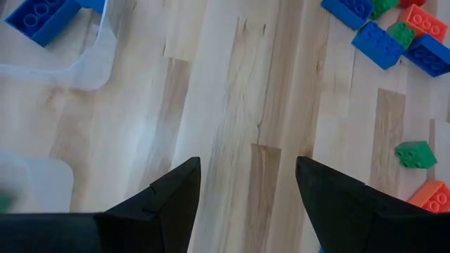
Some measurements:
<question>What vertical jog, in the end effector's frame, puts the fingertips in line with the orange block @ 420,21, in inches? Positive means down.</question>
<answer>-3.5</answer>
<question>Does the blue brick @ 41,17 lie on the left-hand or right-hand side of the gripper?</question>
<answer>left</answer>
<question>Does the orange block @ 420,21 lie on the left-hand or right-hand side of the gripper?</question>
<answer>right</answer>
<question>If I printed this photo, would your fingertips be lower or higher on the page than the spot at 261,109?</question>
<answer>lower</answer>
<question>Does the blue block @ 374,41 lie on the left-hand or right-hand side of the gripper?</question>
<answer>right</answer>
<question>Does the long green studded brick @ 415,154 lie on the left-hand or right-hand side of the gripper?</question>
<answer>right</answer>
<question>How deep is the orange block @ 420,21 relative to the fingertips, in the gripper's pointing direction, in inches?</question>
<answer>10.4</answer>
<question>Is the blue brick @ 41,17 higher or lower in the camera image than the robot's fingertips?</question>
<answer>higher</answer>
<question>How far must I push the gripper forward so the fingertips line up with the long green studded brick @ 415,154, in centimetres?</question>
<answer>16.7</answer>
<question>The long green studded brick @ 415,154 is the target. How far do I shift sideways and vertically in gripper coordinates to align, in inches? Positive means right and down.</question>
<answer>9.2, 3.0</answer>
